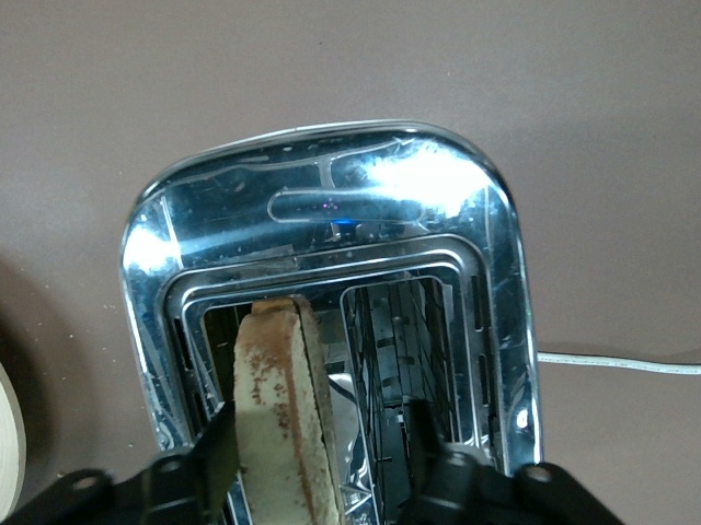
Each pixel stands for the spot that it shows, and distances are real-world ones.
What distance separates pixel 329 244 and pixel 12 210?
12.73 inches

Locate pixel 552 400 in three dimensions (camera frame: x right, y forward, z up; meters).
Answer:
(0.169, 0.357, -0.116)

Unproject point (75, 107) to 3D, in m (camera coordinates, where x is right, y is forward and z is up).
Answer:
(-0.209, 0.316, 0.118)

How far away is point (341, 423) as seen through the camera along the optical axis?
16.7 cm

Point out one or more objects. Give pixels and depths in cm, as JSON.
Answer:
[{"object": "toast", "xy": [279, 416], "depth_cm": 12.3}]

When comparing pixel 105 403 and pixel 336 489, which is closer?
pixel 336 489

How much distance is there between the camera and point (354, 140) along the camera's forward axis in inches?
5.70

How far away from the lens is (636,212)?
1.062 ft

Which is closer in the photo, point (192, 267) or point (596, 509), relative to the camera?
point (596, 509)

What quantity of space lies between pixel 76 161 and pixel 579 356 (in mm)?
431

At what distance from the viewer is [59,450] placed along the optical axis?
376 millimetres

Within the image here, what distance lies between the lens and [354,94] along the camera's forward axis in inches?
12.22

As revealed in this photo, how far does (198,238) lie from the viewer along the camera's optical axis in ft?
0.484

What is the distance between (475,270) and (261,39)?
0.251 meters

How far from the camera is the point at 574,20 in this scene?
0.297 meters

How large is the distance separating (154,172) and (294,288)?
0.760 feet

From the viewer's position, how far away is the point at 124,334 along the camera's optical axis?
35.2 centimetres

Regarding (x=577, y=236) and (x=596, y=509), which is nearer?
(x=596, y=509)
